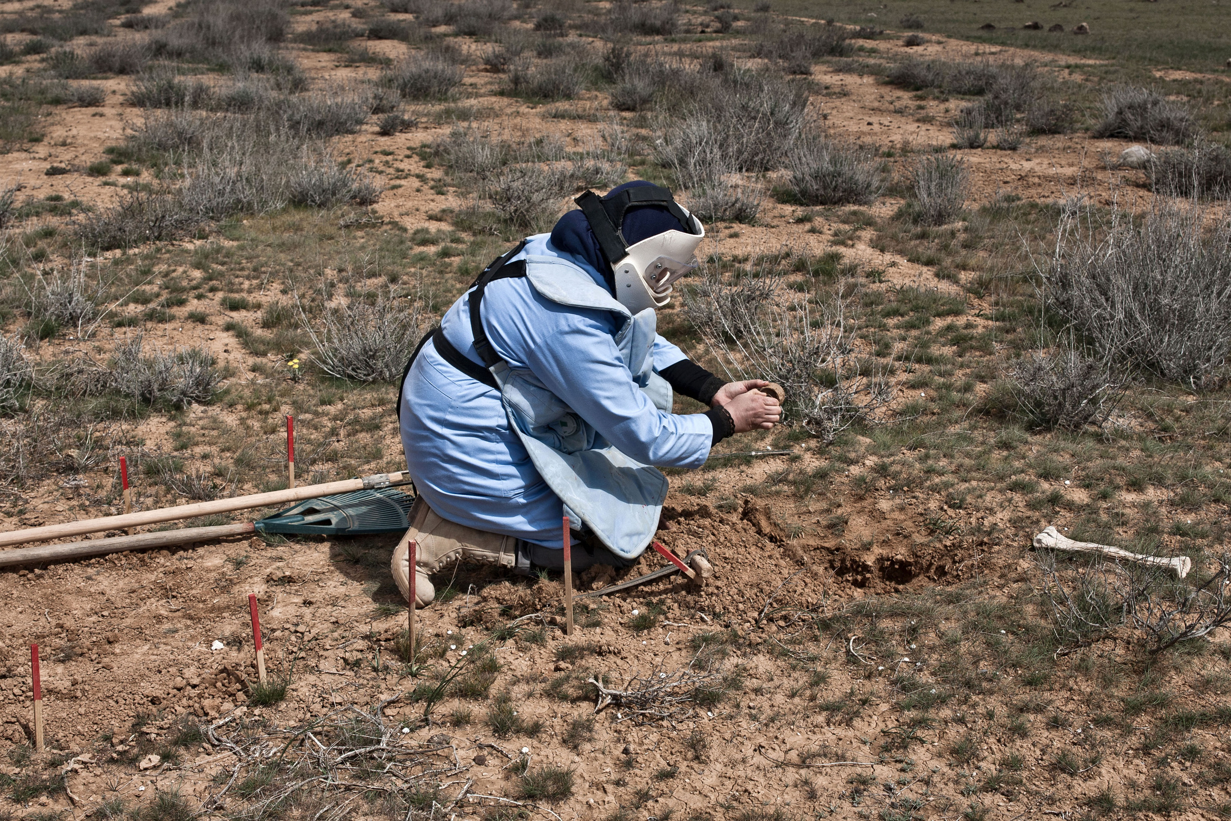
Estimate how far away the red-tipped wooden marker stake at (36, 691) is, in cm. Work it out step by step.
Endpoints: (34, 643), (39, 751)
Actual size: about 30.5 cm
Size in the image = sqrt((39 - 34)^2 + (751 - 643)^2) = 108 px
Focal length: about 950 px
Distance = focal length * actual size / size in the image = 950 * 30.5 / 108 = 268.3 cm
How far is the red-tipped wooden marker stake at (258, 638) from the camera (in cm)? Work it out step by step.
Endpoints: (251, 592), (263, 683)
Actual size: about 27.9 cm
Size in the image = sqrt((263 - 251)^2 + (683 - 592)^2) = 92 px
Distance = focal length * actual size / size in the image = 950 * 27.9 / 92 = 288.1 cm
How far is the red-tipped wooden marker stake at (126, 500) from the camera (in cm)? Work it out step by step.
Endpoints: (122, 455), (131, 535)
Actual size: about 31.8 cm
Size in the image = sqrt((131 - 122)^2 + (535 - 455)^2) = 81 px
Distance = focal length * actual size / size in the image = 950 * 31.8 / 81 = 373.0 cm
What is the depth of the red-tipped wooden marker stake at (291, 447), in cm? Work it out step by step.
Endpoints: (289, 414), (291, 488)
Actual size: about 30.5 cm
Size in the image = sqrt((291 - 289)^2 + (488 - 414)^2) = 74 px
Distance = focal length * actual size / size in the image = 950 * 30.5 / 74 = 391.6 cm
